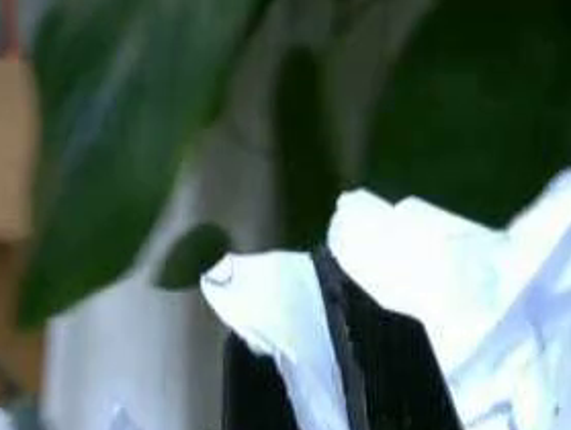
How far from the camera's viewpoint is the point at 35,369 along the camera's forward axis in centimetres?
90.3

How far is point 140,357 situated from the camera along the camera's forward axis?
75.7cm

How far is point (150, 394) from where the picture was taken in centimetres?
75.2

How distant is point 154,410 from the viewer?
750 mm
